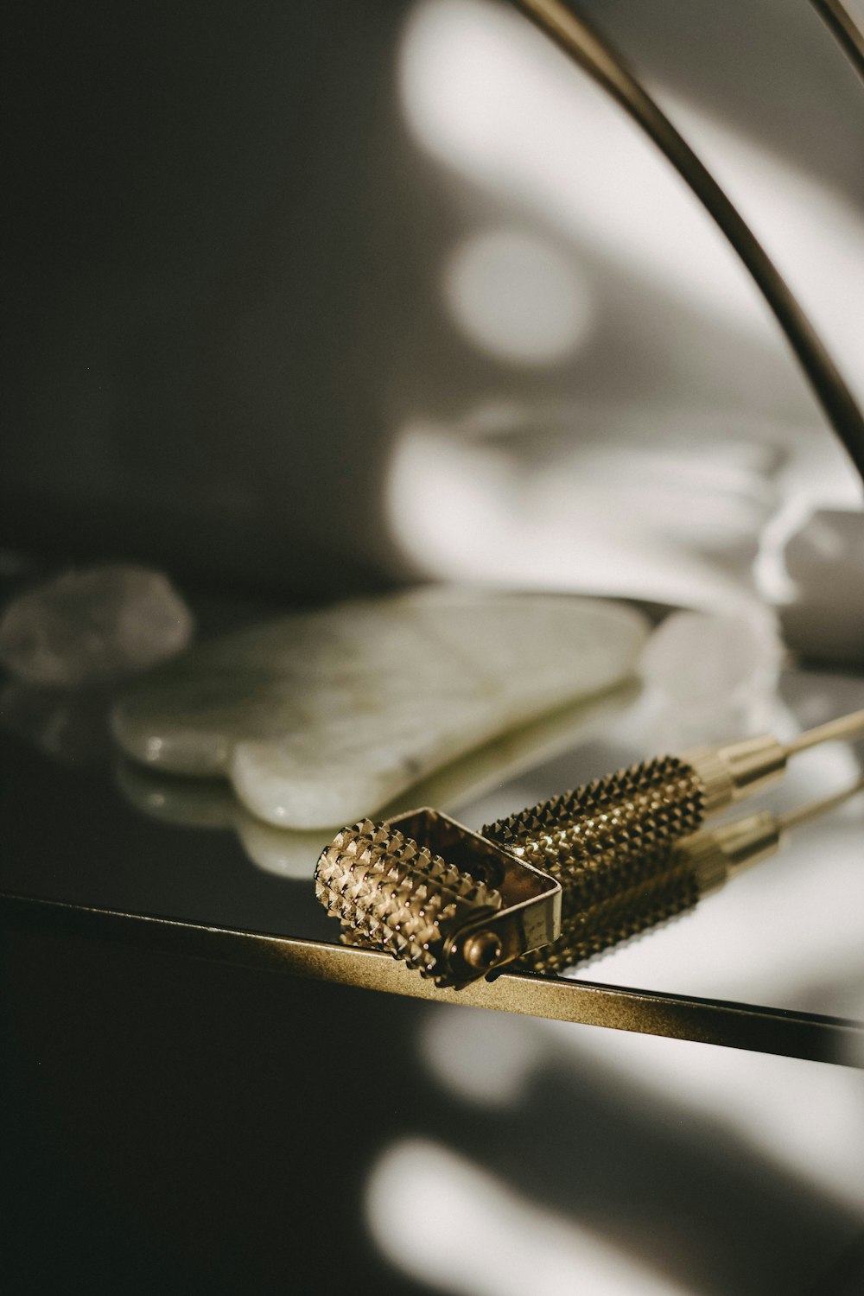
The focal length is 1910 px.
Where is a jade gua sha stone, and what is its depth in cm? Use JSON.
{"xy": [370, 694], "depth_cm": 27.0}
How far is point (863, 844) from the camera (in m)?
0.248
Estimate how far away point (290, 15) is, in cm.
29.6
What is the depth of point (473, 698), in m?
0.268
